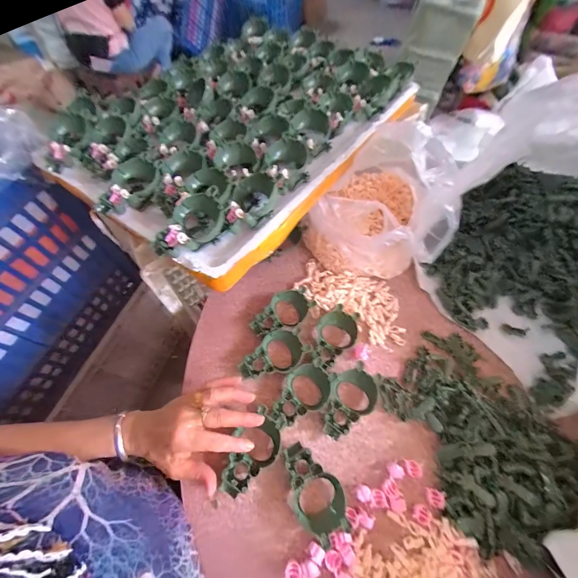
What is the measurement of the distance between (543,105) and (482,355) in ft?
1.109

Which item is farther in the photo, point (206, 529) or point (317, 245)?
point (317, 245)

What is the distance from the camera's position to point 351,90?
0.481 metres

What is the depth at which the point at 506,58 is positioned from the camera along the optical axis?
154.1 cm

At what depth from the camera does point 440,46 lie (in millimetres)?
1353

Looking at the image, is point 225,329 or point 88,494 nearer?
point 88,494

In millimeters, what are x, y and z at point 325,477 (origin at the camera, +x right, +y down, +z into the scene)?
(44, 228, 342)

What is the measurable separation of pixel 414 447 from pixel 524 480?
124mm

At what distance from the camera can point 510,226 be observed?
1.589 ft

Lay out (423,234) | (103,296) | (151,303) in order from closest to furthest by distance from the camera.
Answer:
1. (423,234)
2. (103,296)
3. (151,303)

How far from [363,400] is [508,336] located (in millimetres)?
260

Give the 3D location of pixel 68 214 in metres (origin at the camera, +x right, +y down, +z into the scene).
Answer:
(-0.453, -0.154, 0.579)

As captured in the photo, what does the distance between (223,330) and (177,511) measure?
0.225 m

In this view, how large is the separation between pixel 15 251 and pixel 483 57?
2012 millimetres

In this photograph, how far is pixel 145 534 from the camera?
26.0cm

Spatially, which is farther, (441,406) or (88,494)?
(441,406)

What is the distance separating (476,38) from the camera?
1328 millimetres

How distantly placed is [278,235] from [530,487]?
431mm

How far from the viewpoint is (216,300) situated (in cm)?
46.3

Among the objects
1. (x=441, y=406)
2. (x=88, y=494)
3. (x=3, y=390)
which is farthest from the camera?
(x=3, y=390)

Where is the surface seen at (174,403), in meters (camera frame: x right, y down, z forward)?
(-0.148, 0.148, 0.364)

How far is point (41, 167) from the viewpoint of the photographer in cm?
43.2

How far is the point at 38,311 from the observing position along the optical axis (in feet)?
1.917
